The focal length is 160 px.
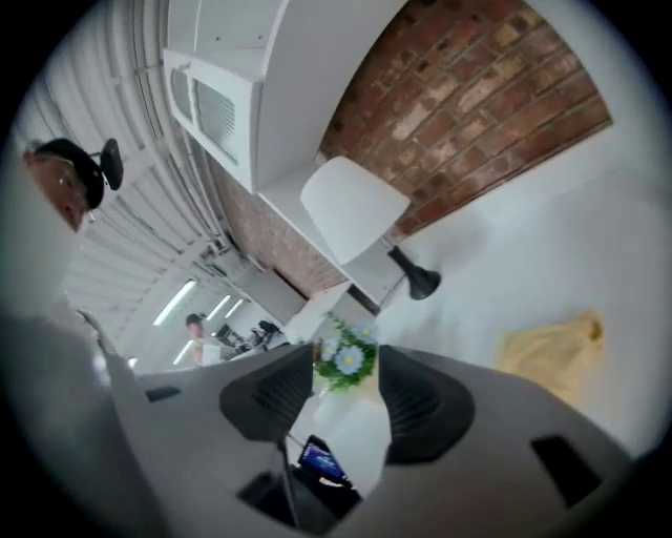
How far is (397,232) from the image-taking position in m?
0.62

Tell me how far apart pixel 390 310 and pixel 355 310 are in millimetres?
617

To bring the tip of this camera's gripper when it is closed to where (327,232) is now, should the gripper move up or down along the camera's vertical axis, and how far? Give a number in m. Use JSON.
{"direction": "up", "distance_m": 0.124}

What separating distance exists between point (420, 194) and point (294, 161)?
40.7 centimetres

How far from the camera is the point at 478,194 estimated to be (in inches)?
13.23

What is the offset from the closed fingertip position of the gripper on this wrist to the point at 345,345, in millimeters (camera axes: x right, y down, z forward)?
(13, 57, 102)

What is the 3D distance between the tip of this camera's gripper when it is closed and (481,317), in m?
0.26

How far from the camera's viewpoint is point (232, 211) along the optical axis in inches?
69.06

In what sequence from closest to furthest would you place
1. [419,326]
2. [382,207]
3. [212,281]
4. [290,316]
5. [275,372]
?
[275,372]
[382,207]
[419,326]
[290,316]
[212,281]

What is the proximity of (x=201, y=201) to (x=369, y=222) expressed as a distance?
2.21 meters

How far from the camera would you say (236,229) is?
7.451 feet

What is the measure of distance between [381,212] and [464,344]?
0.26 metres

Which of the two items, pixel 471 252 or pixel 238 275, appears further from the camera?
pixel 238 275

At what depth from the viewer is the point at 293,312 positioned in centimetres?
231.1

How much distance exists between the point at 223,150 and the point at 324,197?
1.181 feet

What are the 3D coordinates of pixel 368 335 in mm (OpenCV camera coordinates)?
(39, 103, 222)

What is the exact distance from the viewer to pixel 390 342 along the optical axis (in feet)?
1.13

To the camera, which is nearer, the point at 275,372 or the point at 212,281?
the point at 275,372

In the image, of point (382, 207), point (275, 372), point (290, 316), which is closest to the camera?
point (275, 372)

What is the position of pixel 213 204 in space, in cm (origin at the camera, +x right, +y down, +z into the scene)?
(-178.3, -86.4, 177.7)

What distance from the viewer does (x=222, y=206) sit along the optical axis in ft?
6.29

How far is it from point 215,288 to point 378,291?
465.9cm

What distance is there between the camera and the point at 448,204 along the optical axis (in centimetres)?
41.5

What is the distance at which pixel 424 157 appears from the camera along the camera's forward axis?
1.192ft

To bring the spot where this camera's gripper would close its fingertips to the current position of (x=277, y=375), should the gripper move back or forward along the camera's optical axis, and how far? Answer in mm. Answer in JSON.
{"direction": "back", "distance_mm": 44}

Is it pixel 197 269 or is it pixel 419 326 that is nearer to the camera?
pixel 419 326

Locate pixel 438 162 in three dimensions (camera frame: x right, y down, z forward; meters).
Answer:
(0.266, -0.287, 0.351)
